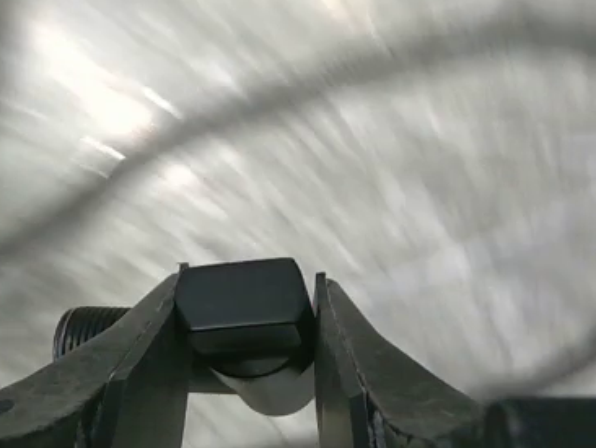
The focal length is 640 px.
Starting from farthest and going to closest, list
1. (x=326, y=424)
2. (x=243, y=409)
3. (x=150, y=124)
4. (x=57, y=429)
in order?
(x=243, y=409) > (x=150, y=124) > (x=326, y=424) > (x=57, y=429)

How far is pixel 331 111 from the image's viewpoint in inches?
13.35

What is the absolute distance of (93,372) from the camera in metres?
0.089

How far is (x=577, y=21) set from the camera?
314mm

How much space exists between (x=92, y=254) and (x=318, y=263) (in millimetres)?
134

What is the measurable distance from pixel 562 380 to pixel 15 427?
33.7 centimetres

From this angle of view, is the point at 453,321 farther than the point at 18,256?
No

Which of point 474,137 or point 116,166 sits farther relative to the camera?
point 116,166

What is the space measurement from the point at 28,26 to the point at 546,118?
284 millimetres

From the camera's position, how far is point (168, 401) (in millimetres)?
119

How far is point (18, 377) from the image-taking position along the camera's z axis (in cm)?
39.8

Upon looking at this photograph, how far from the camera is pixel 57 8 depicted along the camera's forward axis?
34.8 cm

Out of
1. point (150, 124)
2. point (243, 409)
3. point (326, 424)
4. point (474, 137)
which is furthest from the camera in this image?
point (243, 409)

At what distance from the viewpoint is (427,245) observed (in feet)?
1.136

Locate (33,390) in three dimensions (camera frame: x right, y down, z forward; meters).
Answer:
(-0.034, 0.022, 0.082)

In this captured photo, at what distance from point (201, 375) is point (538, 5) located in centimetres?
26.4

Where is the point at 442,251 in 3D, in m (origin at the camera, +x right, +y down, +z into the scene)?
(0.077, 0.015, 0.346)

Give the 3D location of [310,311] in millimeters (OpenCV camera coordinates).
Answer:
(2, 17, 122)

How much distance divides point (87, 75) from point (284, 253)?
0.149 m

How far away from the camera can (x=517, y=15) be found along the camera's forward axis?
31.7cm

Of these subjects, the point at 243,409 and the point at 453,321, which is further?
the point at 243,409

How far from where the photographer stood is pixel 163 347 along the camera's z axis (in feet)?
0.374

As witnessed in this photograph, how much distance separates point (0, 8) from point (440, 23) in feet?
0.795
